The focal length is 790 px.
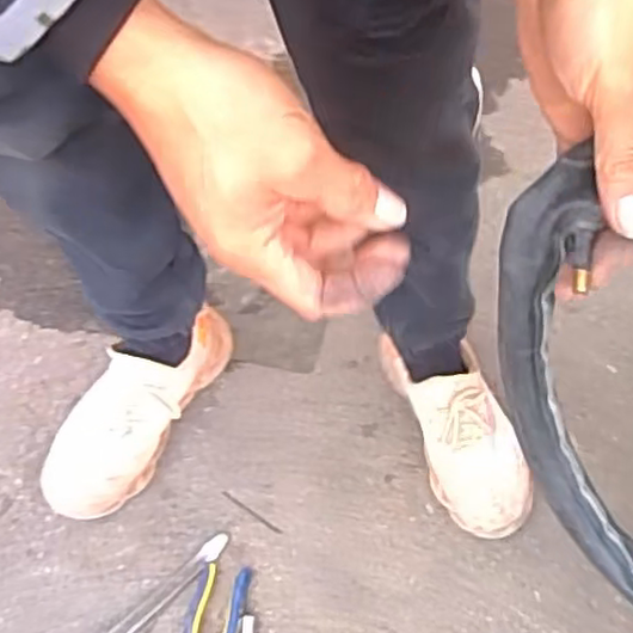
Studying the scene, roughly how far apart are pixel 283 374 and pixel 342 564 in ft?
0.814

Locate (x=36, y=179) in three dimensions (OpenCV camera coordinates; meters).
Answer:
(-0.226, -0.108, 0.683)

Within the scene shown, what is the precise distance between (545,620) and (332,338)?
0.419 m

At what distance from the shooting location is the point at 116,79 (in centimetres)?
33.6

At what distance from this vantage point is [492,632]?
0.805 meters

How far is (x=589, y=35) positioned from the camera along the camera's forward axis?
1.063 feet

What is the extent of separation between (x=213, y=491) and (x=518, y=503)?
34.4 cm

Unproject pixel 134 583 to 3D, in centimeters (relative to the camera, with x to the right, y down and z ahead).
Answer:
(-19.2, 28.7, 84.2)

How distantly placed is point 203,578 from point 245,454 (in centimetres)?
15.3

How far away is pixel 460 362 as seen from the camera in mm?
862

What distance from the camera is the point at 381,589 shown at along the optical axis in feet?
2.737

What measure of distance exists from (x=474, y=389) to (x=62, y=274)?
0.563 meters

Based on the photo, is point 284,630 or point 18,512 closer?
point 284,630

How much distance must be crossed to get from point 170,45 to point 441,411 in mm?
593

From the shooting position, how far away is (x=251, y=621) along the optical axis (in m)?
0.807

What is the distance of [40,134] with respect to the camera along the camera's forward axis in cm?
59.5

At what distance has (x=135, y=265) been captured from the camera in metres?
0.754

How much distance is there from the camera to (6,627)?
2.696ft

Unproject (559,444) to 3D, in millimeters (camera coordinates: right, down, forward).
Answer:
(146, 77, 457)
